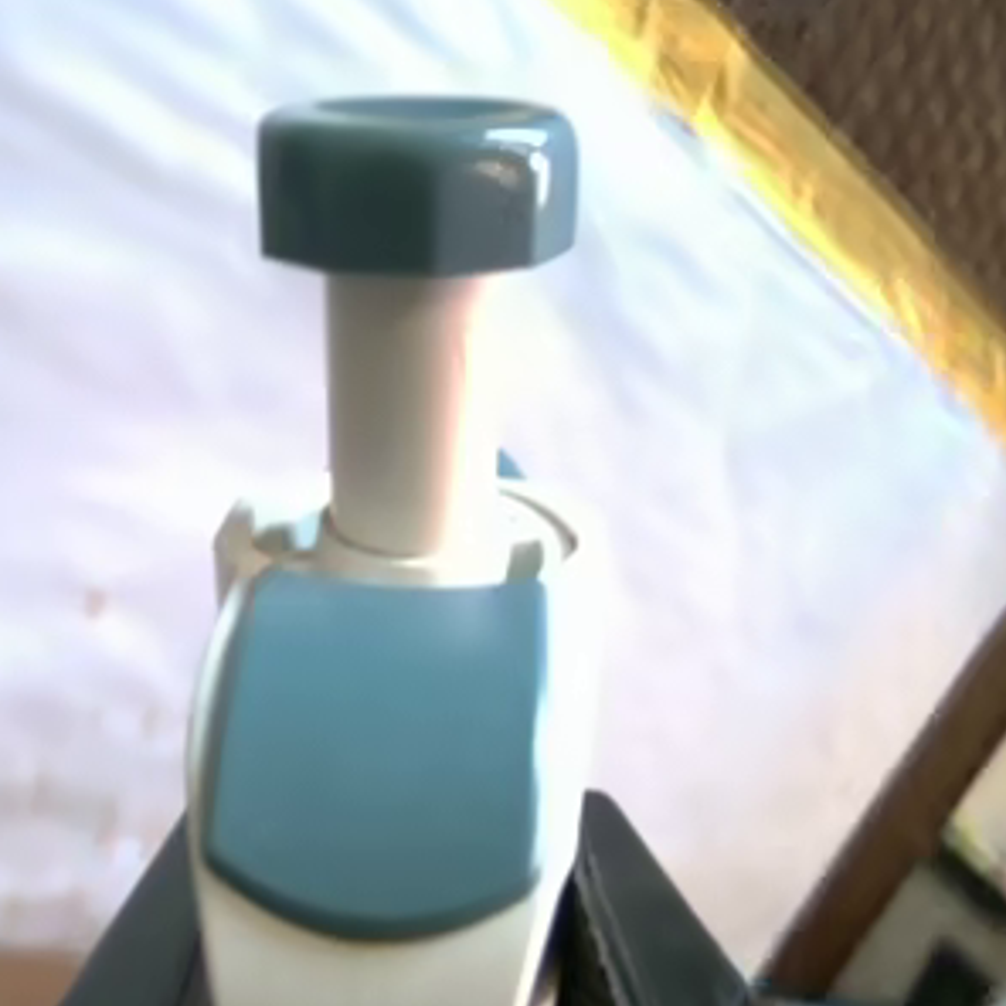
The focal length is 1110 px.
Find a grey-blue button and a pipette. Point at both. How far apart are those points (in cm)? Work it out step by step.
Grey-blue button: at (416, 185), depth ~ 6.6 cm
Pipette: at (389, 691), depth ~ 6.9 cm
Offset in the image plane ~ 3.1 cm
Depth offset = 6.9 - 6.6 = 0.3 cm
Distance = sqrt(offset in the image plane**2 + depth offset**2) = sqrt(3.1**2 + 0.3**2) = 3.1 cm
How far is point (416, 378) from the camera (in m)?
0.07
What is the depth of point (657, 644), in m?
0.89
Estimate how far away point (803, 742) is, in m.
1.05
